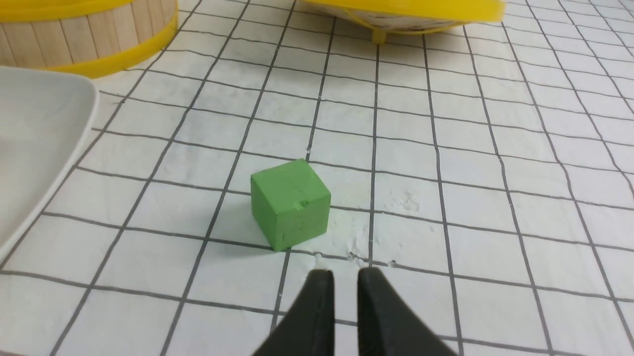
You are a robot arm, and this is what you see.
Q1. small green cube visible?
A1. yes

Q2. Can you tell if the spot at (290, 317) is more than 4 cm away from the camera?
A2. yes

